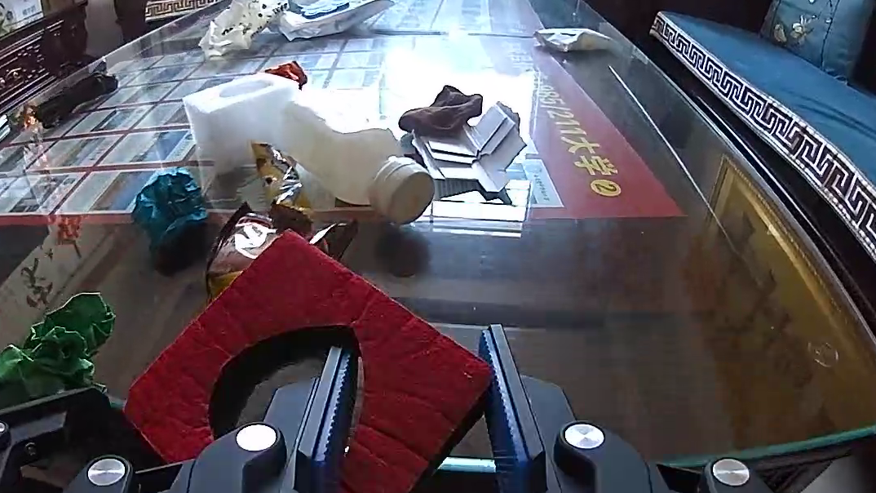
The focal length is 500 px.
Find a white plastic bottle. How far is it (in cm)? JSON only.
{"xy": [354, 158], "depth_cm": 32.3}
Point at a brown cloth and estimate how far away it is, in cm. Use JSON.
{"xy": [453, 110], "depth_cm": 42.6}
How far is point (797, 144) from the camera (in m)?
0.738
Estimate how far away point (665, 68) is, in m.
1.433
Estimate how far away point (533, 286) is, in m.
0.279
